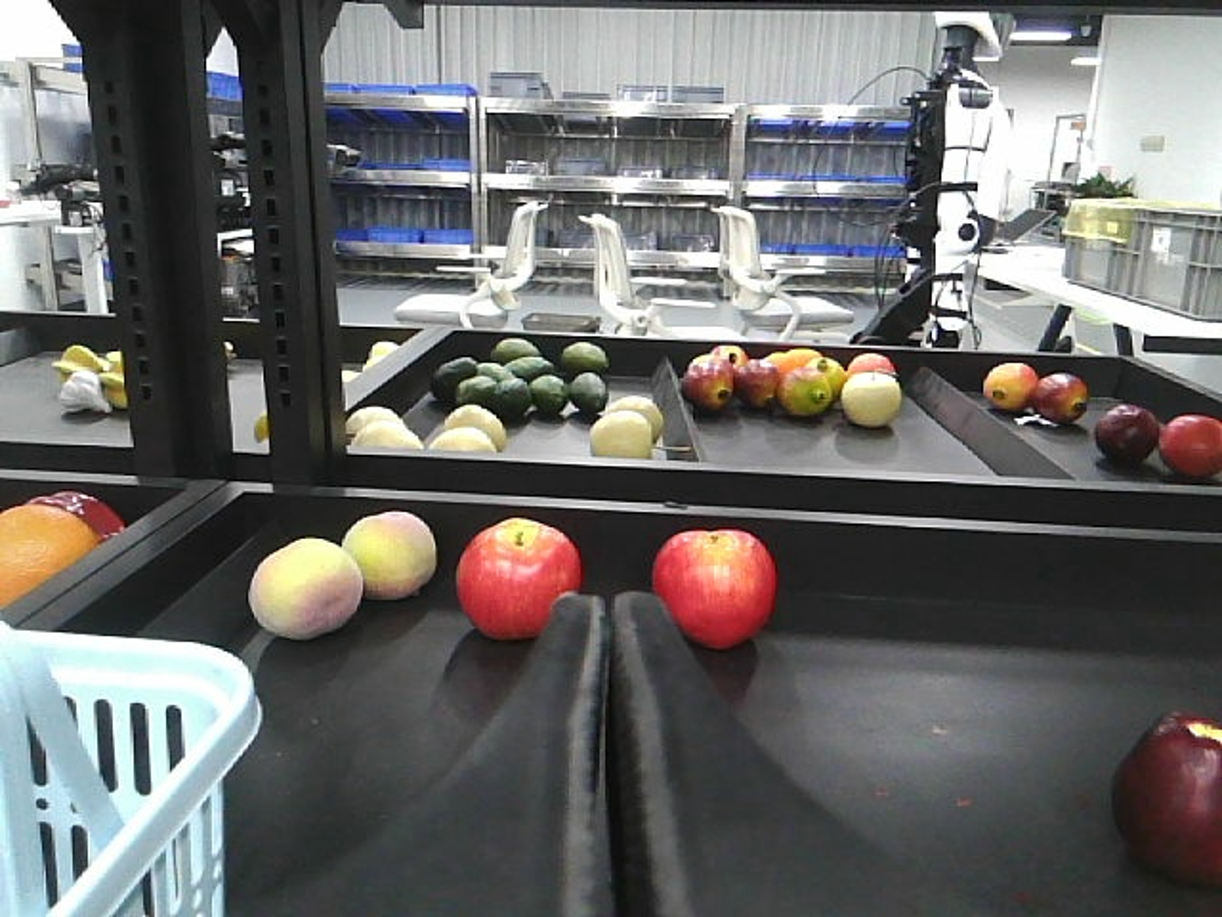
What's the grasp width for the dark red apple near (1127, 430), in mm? 78 mm.
